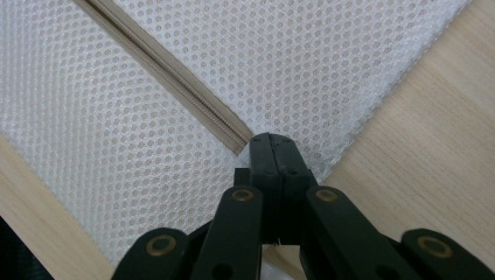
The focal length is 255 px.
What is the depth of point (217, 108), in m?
0.119
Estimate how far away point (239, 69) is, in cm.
12.3
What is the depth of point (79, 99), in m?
0.130
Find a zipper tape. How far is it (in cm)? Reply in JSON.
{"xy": [170, 73], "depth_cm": 12.6}
